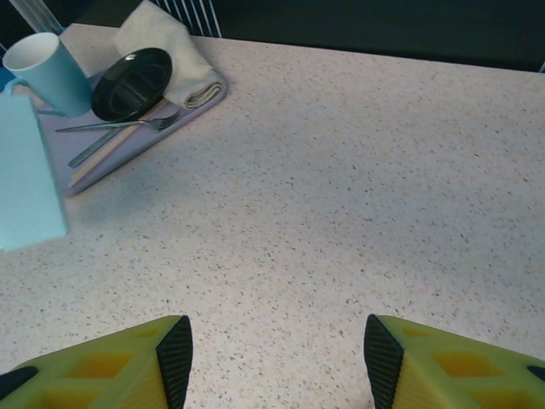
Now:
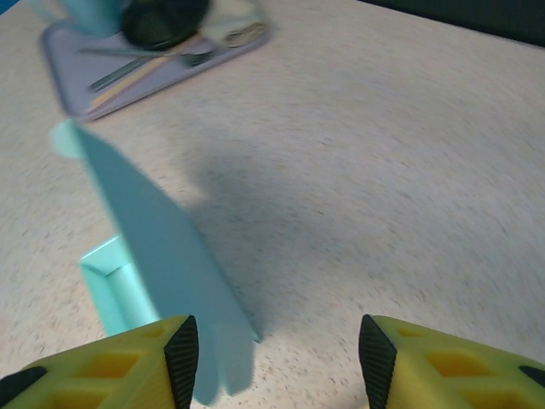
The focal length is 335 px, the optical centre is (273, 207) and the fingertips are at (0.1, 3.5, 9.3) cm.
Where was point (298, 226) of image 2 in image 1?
[273, 264]
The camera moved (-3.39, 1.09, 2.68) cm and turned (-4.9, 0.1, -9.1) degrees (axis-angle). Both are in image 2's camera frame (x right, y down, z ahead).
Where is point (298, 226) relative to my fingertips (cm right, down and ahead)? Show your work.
In image 1: (273, 264)
Lens distortion: small
Without the rotation = (273, 264) rotated by (4.9, -0.1, 9.1) degrees = (266, 234)
Disparity in x = 266 − 298 = -32 px
Pixels from centre = 266 − 273 = -7 px
Depth = (focal length × move right − pixels from centre × move ahead) / disparity = (335 × (-3.39) − (-7) × 2.68) / (-32) = (-1135.65 − (-18.76)) / (-32) = -1116.89 / (-32) = 34.9 cm
Right of the camera = (x − centre x) × depth / focal length = (298 − 273) × 34.9 / 335 = 2.6 cm
Down from the camera = (y − centre y) × depth / focal length = (226 − 207) × 34.9 / 335 = 2.0 cm
From the fingertips = (right, down, depth) − fingertips = (2.6, 2.0, 34.9) − (0.1, 3.5, 9.3) = (2.5, -1.5, 25.6) cm
Is that point where the fingertips would close? no
